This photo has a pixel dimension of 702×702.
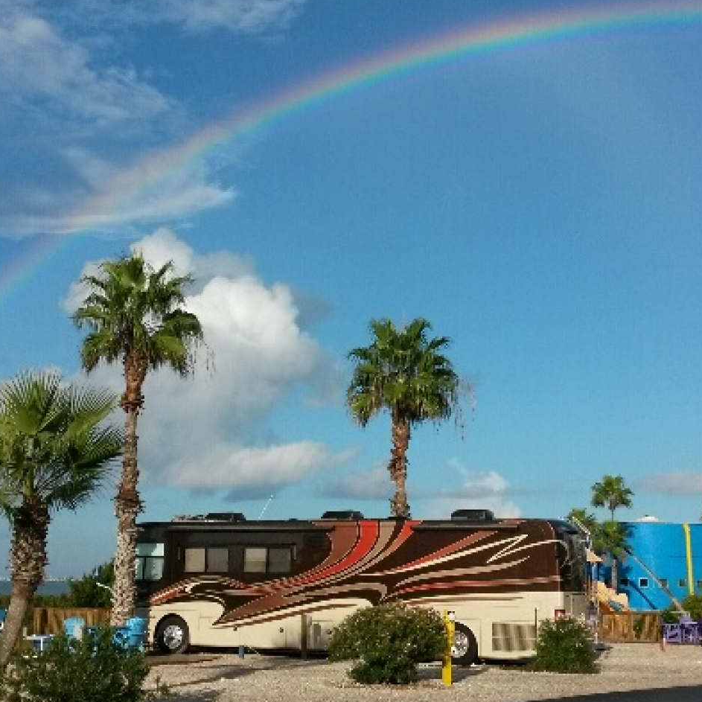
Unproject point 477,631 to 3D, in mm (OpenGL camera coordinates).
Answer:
(2980, -6608, -25715)

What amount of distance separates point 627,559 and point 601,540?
76.0 inches

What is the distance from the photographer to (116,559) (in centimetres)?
2832

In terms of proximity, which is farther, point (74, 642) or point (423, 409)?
point (423, 409)

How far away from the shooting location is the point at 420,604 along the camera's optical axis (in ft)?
85.9

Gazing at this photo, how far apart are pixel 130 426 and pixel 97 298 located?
3.94 metres

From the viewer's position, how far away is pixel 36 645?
1014 inches

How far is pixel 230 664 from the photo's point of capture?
24.5 meters

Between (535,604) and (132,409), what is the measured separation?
12308 millimetres

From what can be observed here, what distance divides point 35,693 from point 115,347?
57.8ft

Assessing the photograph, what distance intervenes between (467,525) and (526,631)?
2.79 metres

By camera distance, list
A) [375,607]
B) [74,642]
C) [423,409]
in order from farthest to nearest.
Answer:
[423,409] → [375,607] → [74,642]

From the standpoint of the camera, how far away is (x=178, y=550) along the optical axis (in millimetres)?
28022

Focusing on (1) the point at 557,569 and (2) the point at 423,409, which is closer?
(1) the point at 557,569

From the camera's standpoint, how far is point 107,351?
31.2 meters

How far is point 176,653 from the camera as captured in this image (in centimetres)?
2750

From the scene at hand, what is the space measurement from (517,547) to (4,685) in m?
13.8

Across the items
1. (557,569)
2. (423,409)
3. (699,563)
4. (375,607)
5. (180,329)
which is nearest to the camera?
(375,607)

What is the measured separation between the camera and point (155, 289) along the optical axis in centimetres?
3143

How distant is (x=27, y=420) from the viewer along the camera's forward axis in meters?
15.1

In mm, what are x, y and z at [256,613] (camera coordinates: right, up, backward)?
(-2344, -6516, -27079)

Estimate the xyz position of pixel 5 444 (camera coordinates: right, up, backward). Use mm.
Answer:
(-4763, -1283, -15041)

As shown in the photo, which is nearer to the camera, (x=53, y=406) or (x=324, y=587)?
(x=53, y=406)
